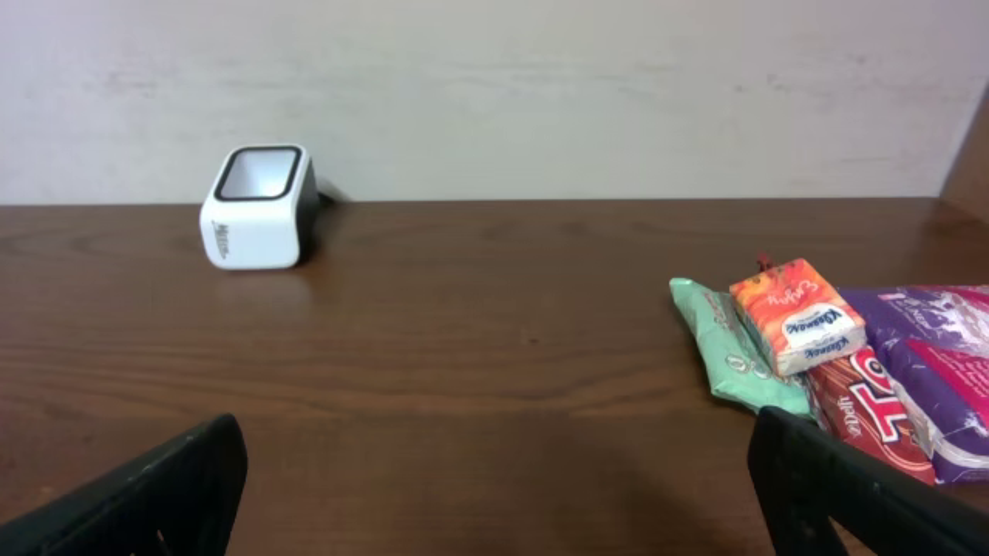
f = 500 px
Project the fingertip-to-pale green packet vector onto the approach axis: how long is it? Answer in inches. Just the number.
7.3
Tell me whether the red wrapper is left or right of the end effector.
right
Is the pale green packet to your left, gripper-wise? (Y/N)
N
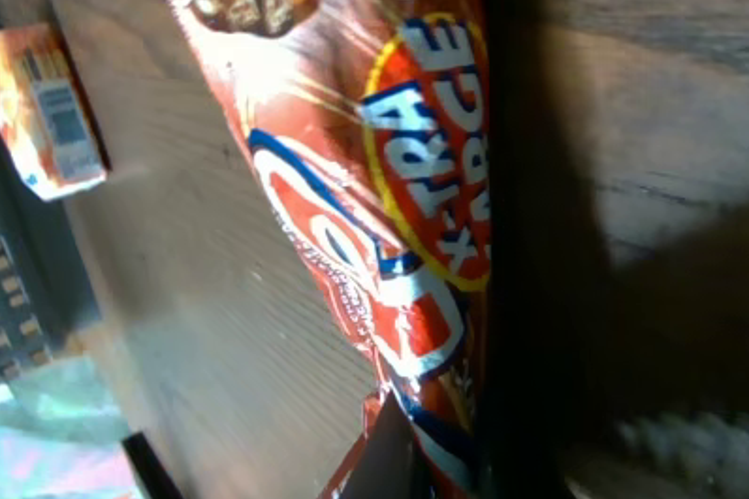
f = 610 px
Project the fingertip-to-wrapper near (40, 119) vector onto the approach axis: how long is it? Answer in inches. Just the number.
7.3
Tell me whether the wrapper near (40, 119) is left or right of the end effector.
left
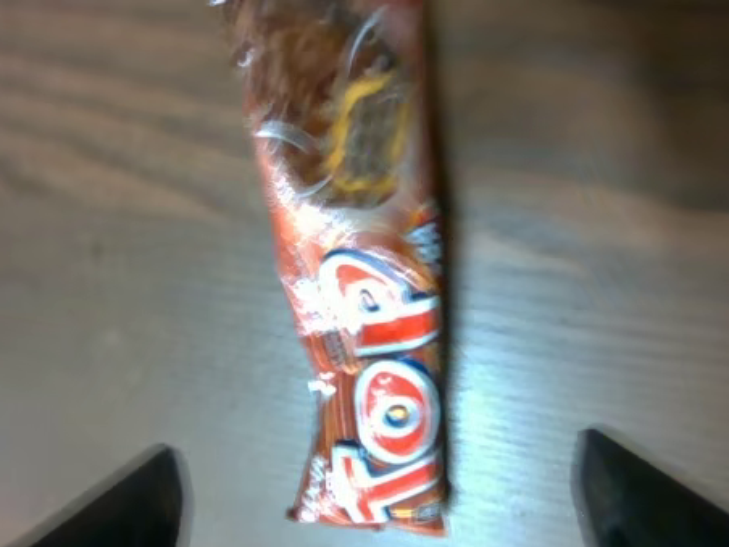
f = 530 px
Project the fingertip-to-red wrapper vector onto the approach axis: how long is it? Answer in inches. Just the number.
2.6
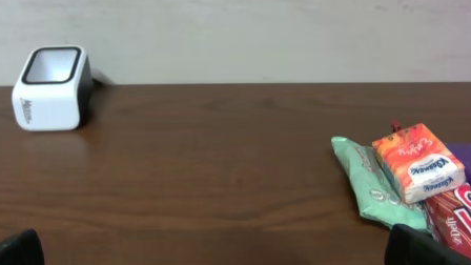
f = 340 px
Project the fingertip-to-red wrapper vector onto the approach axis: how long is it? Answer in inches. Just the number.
6.1
